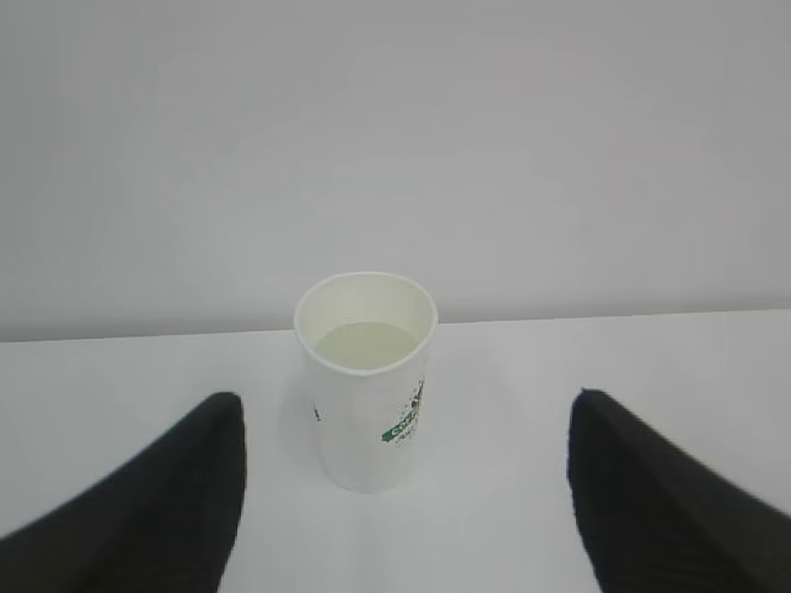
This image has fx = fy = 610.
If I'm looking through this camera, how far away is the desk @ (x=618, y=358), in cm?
~49 cm
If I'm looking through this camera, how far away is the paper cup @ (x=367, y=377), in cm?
~30 cm
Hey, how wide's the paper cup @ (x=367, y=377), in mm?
~68 mm
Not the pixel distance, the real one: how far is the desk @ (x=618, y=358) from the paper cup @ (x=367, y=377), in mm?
~267 mm
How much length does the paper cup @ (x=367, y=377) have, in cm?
~13 cm
